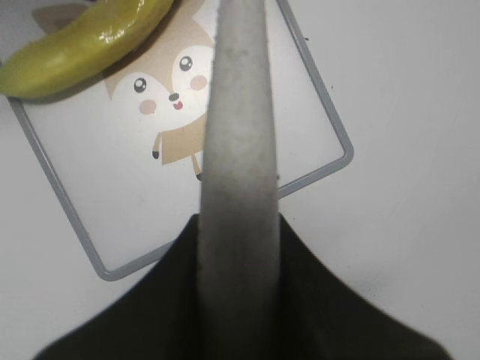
Prompt: To get the tool pointing straight at the banana, which way do I go and by how much?
Response: Left: 10.0 centimetres and up: 4.6 centimetres

Prompt: How much further along its pointing direction must the tool tip go to reach the level of the banana?
Response: 16.3 centimetres

Prompt: Checking: how far is the handle from my camera right now?
Response: 7.8 centimetres

Prompt: Vertical misalignment, gripper frame, to the handle: how much and which way?
Response: Up: 5.1 centimetres

